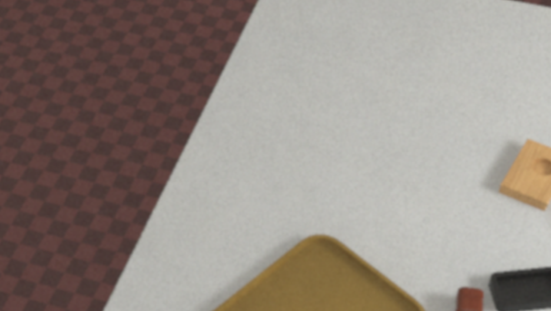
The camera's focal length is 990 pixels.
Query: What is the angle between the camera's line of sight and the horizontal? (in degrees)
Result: 47
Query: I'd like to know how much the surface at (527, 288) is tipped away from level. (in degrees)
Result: 0
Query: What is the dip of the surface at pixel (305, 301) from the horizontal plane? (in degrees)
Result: 0
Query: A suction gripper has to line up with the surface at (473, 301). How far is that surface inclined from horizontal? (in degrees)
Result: 3
